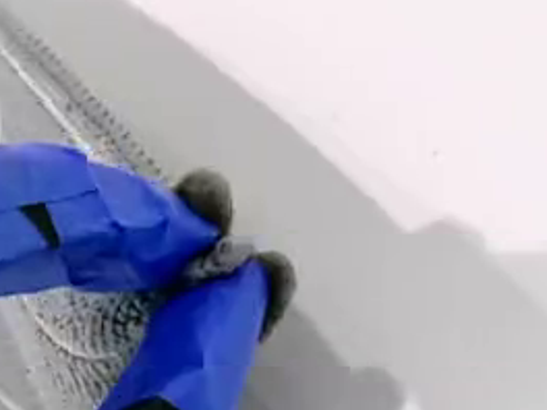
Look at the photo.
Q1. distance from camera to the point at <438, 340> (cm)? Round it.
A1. 19

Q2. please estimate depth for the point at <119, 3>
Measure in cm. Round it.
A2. 20

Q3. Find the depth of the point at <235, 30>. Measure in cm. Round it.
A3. 19

